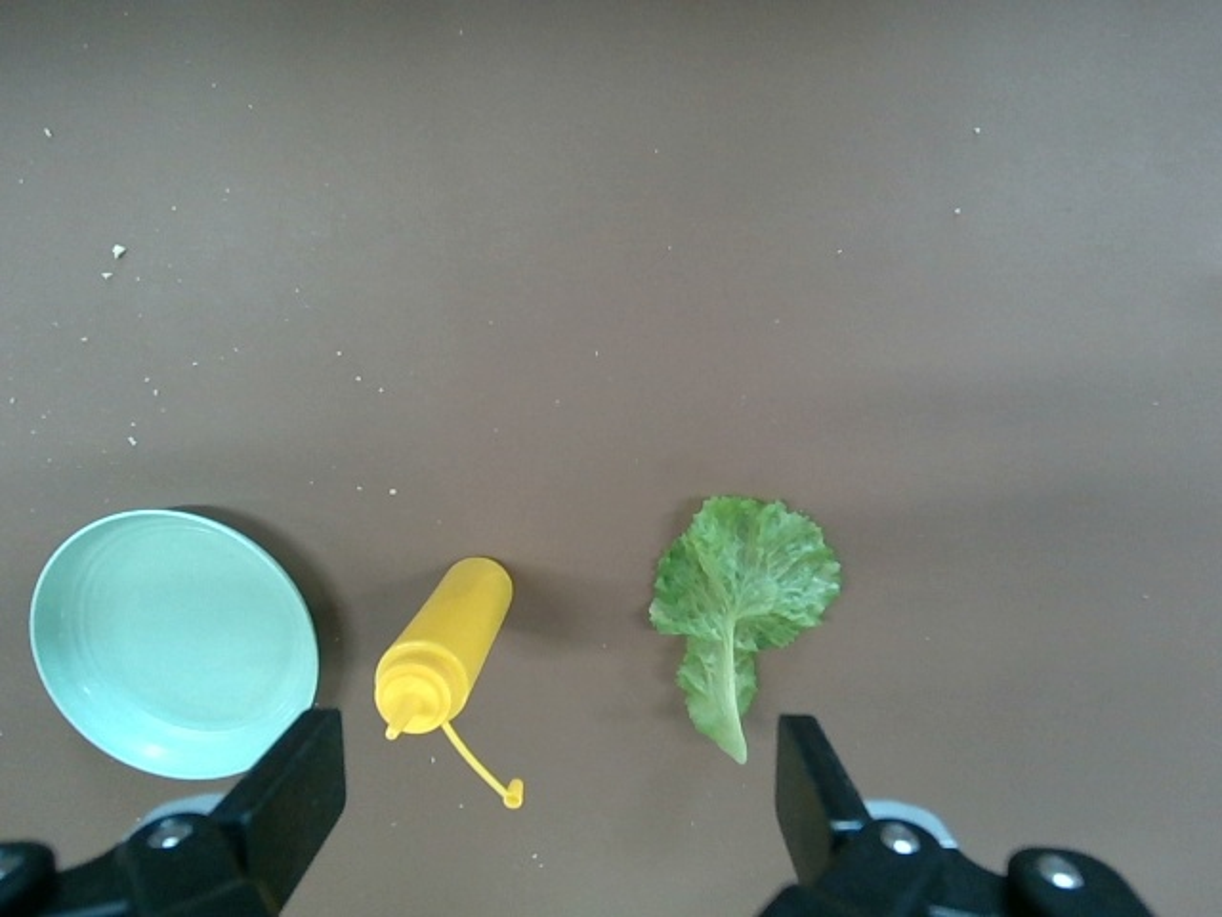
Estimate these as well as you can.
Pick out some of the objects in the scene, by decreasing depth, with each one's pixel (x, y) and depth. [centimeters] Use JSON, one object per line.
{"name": "turquoise plate", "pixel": [170, 640], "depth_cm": 51.8}
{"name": "green lettuce leaf", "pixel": [745, 577], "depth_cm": 47.3}
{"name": "yellow squeeze bottle", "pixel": [426, 677], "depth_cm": 35.1}

